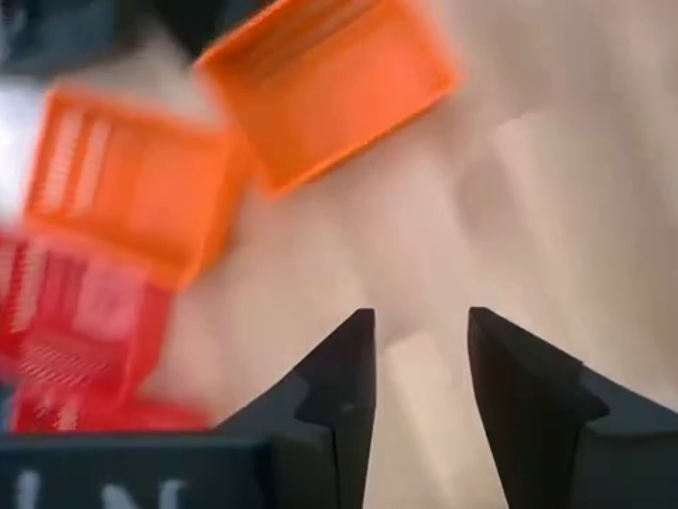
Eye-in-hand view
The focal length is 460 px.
Which way should I jog the tool to line it up with the red basket at <65, 311>, left or right? Reply in plain English. -> My answer: left.
The orange basket at <137, 178> is to the right of the end effector, true? Answer yes or no. -> no
Tell me the distance from the viewpoint to the orange basket at <137, 178>. Use centimeters. Reply in plain English. -> Around 39.1 centimetres.
Along the approach direction, how far must the gripper still advance to reach the red basket at <65, 311>, in centimeters? Reply in plain English. -> Close to 27.3 centimetres.
